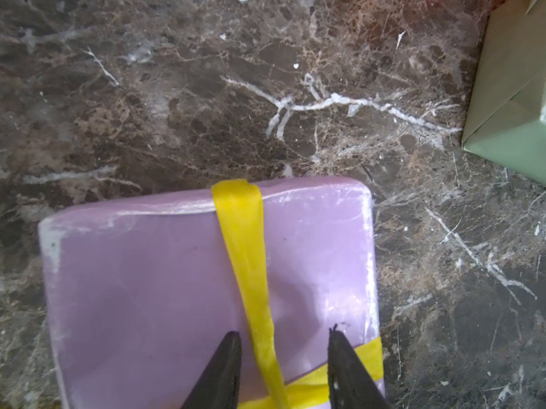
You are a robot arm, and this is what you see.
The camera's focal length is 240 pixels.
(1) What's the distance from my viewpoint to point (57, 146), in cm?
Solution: 15.0 cm
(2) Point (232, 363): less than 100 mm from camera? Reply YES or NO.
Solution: YES
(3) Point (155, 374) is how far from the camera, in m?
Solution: 0.088 m
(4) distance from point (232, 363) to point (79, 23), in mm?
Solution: 198 mm
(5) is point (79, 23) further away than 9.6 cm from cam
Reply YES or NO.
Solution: YES
